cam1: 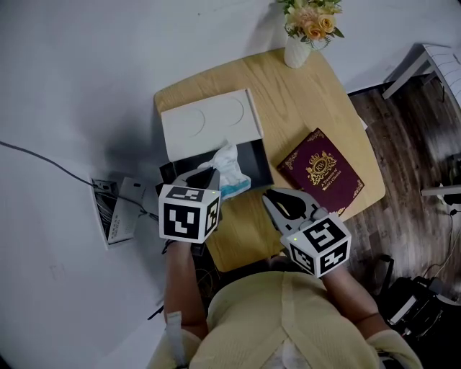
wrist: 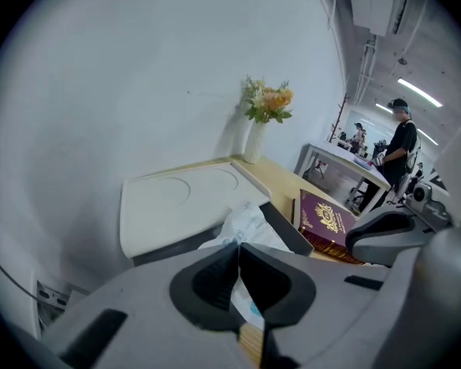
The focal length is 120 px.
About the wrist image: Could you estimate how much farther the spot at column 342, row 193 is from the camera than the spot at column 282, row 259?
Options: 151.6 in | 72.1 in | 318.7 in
72.1 in

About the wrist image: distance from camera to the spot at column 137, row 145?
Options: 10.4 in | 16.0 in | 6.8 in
10.4 in

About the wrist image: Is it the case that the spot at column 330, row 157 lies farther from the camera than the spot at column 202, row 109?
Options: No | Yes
Yes

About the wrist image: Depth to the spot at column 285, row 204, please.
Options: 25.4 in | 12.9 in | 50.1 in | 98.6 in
12.9 in

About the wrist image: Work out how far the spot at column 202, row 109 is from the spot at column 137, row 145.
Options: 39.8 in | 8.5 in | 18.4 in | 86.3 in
8.5 in

